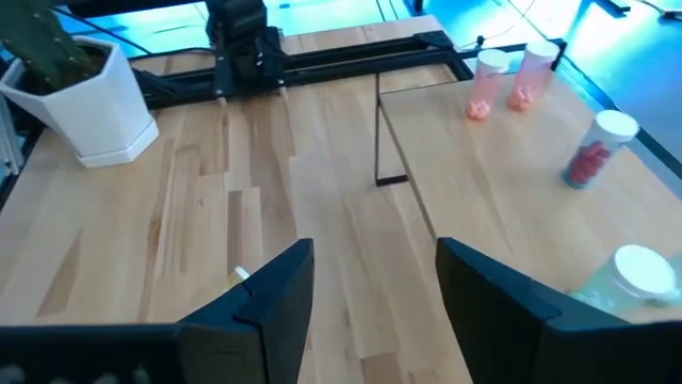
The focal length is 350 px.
Input: If I want to set a napkin beside the pink bottle at 493,59 on the side away from the white cap at 643,270, which side of the pink bottle at 493,59 is that in the image, left or right?
Output: left
Input: From the camera's view, to sweep the pink bottle at 493,59 away from the gripper, do you sweep to the left?
Output: no
Input: If you crop this photo a little at a time from the bottom edge, which of the white cap at 643,270 or the pink bottle at 493,59 gets cut off first?
Output: the white cap
